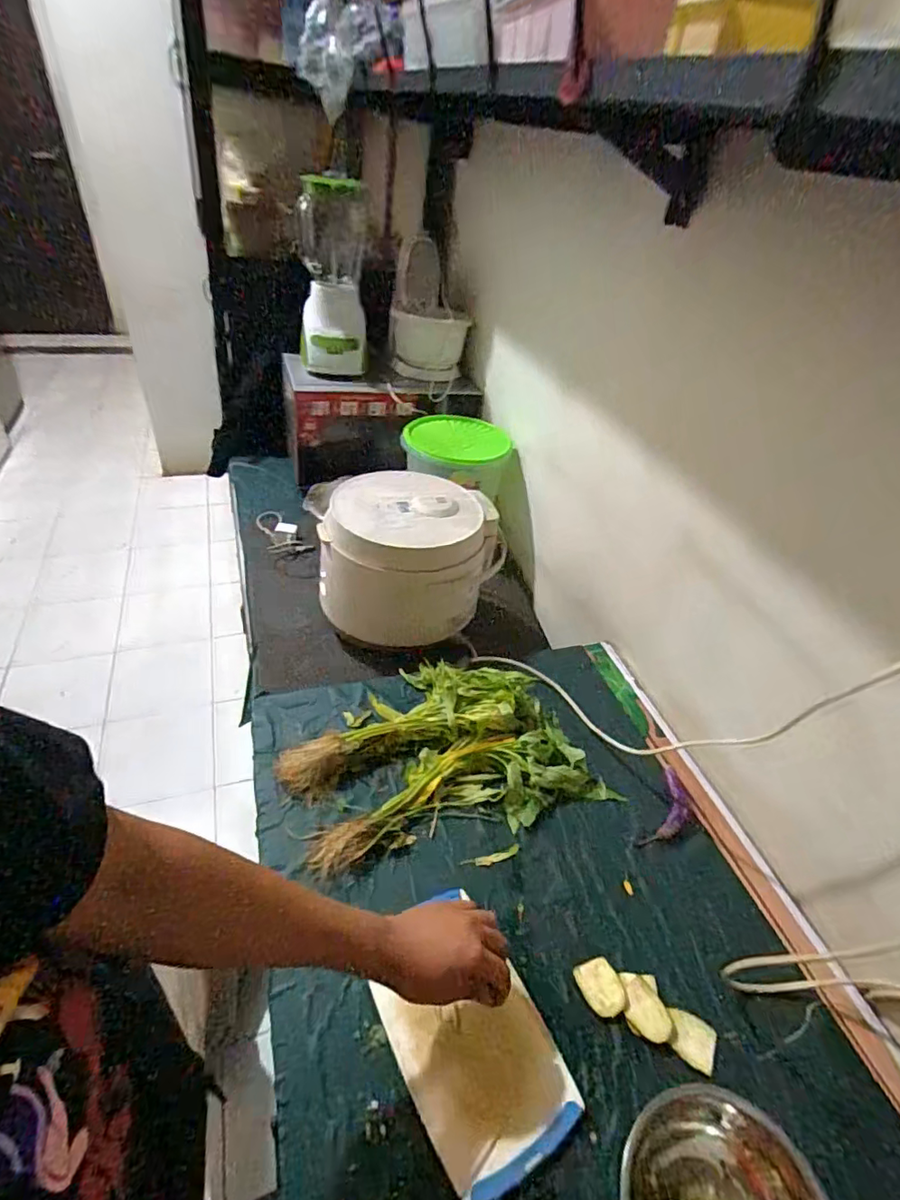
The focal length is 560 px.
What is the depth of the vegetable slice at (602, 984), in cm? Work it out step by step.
Opposite edges: (588, 960), (617, 1017)
True size ≈ 7.1 cm
Size in the image = √((617 − 588)² + (1017 − 960)²) = 64 px
Distance = focal length × true size ÷ size in the image = 560 × 7.1 ÷ 64 = 62.1 cm
